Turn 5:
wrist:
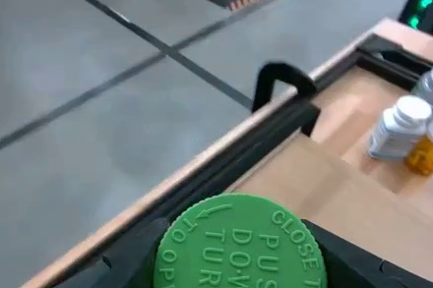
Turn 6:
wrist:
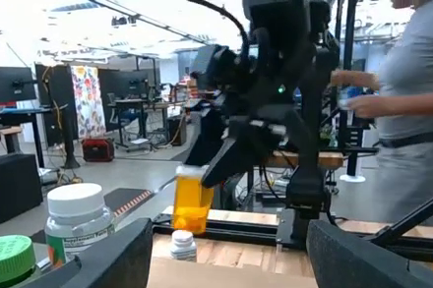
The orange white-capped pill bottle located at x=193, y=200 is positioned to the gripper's left.
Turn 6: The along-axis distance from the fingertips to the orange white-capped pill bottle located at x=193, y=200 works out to 20 centimeters.
